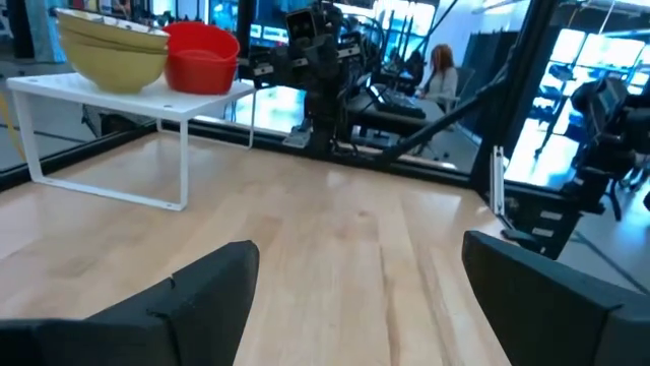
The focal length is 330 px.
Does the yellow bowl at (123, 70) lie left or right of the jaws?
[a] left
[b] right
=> [a]
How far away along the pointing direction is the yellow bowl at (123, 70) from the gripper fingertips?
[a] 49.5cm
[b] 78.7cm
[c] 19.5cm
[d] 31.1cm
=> [d]
